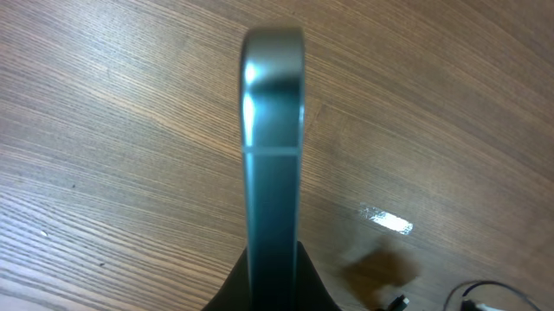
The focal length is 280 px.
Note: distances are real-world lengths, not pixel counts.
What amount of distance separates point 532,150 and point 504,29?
0.176 metres

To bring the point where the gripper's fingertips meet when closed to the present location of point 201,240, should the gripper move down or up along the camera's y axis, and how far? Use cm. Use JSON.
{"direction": "down", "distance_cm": 6.6}

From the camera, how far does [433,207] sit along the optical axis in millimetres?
381

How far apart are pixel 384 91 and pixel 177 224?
0.295 metres

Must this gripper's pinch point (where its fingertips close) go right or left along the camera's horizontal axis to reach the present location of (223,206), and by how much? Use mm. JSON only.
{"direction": "left", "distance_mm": 62}

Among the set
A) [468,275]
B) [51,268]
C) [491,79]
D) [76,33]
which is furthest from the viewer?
[468,275]

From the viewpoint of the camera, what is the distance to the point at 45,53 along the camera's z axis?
10.81 inches

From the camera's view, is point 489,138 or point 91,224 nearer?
point 91,224

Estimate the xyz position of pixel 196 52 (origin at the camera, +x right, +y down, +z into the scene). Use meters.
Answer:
(-0.087, -0.112, 0.299)

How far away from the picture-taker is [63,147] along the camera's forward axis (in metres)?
0.290

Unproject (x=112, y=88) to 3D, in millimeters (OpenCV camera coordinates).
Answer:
(-172, -71, 290)

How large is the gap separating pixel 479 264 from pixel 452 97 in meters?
0.254

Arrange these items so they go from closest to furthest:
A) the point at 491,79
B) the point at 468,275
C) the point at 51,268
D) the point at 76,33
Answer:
the point at 76,33
the point at 51,268
the point at 491,79
the point at 468,275

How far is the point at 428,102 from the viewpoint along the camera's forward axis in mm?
357

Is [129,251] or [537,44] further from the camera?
[537,44]

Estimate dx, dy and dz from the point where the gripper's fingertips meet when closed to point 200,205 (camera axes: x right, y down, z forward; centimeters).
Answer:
(-8.8, 2.3, 22.9)

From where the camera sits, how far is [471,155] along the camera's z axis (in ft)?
1.246

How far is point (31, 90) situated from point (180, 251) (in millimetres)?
228

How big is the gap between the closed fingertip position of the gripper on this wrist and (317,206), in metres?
0.262

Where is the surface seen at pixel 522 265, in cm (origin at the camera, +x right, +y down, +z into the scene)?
(37.6, 16.8, 42.6)

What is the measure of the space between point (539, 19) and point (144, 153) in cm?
52.4

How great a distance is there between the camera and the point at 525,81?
14.86 inches

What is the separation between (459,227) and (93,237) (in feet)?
1.540

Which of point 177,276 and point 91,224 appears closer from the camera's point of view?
point 91,224

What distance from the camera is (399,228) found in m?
0.377

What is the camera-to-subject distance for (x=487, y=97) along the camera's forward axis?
37.1 centimetres

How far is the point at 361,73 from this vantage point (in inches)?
13.20
